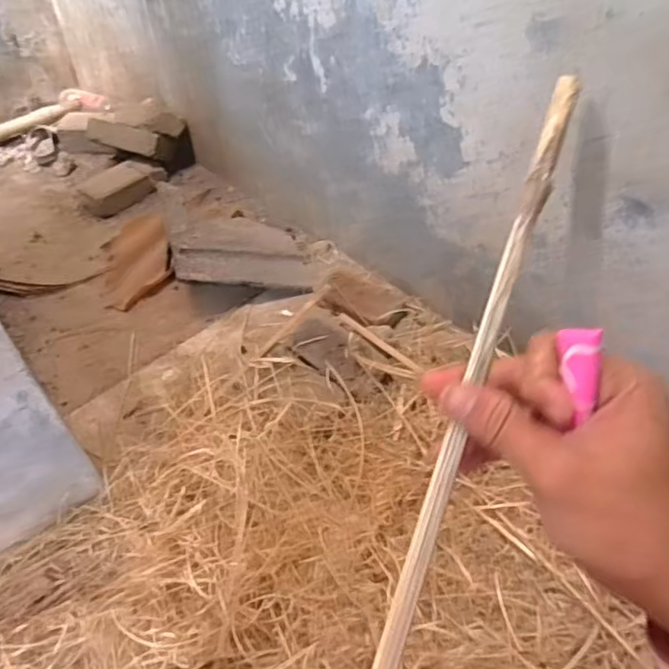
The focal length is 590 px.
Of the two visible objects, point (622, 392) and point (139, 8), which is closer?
point (622, 392)

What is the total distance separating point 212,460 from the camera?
0.94 m

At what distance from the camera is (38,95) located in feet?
5.92

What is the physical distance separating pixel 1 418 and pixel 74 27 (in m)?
1.48

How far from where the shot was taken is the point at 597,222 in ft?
2.81

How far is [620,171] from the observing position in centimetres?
79.6

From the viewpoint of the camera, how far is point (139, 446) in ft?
3.16

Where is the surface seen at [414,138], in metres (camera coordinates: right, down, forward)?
(0.138, -0.336, 1.019)

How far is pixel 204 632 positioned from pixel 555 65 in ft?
2.86

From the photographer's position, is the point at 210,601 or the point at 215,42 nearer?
the point at 210,601

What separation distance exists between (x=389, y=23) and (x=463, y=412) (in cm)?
83.9

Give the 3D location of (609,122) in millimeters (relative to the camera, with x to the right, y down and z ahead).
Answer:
(357, -275, 771)

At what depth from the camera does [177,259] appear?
1.20 meters

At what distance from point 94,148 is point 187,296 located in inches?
26.12

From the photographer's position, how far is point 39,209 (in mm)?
1515

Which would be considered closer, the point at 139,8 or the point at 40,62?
the point at 139,8

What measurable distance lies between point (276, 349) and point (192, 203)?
1.924 feet

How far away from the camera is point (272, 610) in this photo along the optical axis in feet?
2.59

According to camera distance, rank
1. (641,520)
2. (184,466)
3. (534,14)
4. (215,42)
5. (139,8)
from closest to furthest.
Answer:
(641,520), (534,14), (184,466), (215,42), (139,8)

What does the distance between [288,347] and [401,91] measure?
0.48m

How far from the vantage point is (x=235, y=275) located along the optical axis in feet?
4.01

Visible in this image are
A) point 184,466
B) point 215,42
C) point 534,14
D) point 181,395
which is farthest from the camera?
point 215,42

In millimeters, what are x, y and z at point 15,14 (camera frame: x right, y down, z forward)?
(-898, -903, 1675)
